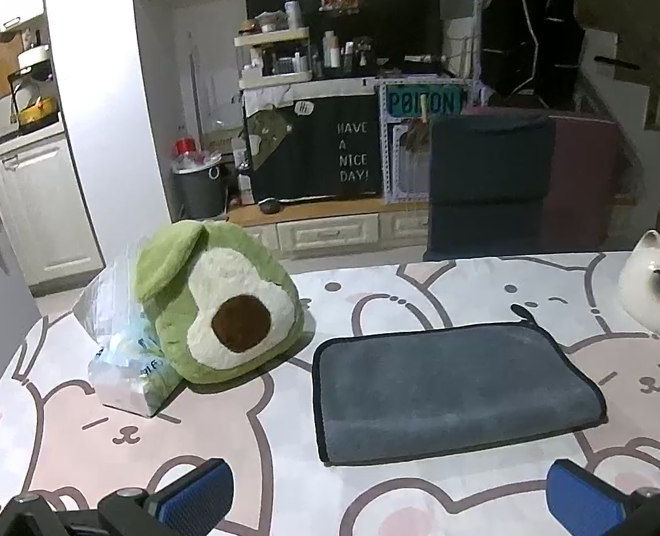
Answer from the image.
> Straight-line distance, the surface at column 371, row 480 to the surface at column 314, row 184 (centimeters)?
Somewhere around 196.2 centimeters.
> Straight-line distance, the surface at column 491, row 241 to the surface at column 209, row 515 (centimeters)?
Somewhere around 139.4 centimeters.
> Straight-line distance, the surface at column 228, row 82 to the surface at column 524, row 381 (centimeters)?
Somewhere around 231.9 centimeters.
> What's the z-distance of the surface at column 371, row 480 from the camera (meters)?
Its depth is about 0.403 meters.
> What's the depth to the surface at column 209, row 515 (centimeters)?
About 11.7 centimeters from the camera.
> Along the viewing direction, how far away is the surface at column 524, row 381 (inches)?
18.6 inches.
